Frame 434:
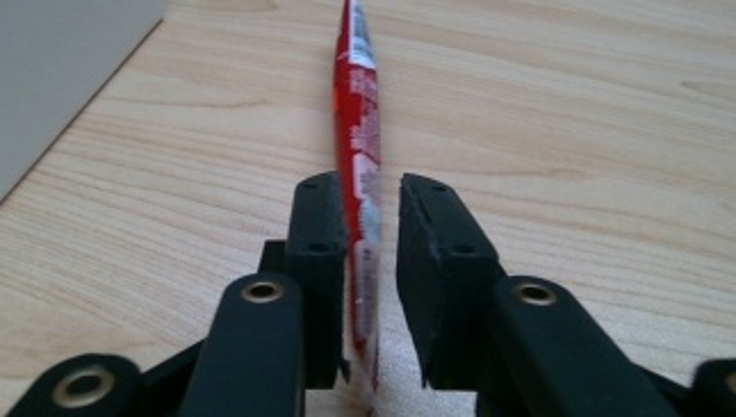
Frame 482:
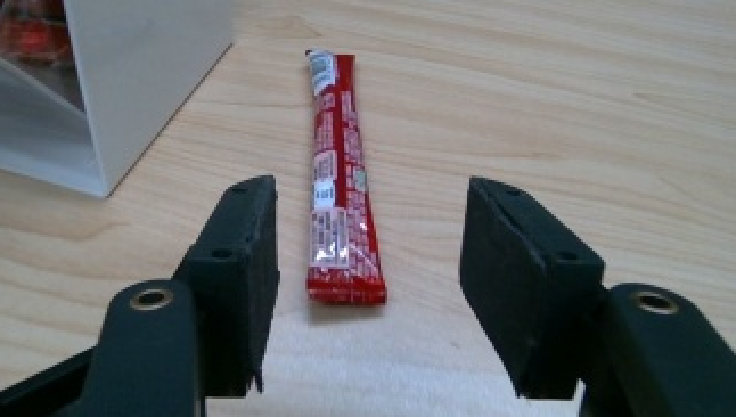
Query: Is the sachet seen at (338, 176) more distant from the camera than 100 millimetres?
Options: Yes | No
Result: Yes
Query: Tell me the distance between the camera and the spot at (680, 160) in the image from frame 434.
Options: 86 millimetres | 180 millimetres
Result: 180 millimetres
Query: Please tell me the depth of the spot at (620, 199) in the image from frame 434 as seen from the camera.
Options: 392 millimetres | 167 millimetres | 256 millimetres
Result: 167 millimetres
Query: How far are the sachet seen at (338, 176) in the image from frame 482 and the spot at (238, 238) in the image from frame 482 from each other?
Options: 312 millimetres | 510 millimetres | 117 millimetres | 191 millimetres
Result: 117 millimetres
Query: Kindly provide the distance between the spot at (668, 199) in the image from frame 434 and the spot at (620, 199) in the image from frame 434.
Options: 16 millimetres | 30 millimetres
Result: 16 millimetres
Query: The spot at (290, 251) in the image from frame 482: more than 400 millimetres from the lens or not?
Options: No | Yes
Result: No
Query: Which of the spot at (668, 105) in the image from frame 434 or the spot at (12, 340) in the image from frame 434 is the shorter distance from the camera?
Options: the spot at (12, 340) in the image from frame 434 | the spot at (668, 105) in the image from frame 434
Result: the spot at (12, 340) in the image from frame 434
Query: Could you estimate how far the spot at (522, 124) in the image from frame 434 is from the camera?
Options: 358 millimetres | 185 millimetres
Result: 185 millimetres
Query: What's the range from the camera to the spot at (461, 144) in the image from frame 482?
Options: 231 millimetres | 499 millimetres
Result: 231 millimetres
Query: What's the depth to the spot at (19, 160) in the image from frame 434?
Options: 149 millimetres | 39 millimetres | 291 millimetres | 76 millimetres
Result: 149 millimetres
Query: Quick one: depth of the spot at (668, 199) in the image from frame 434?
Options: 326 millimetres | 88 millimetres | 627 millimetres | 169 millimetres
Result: 169 millimetres
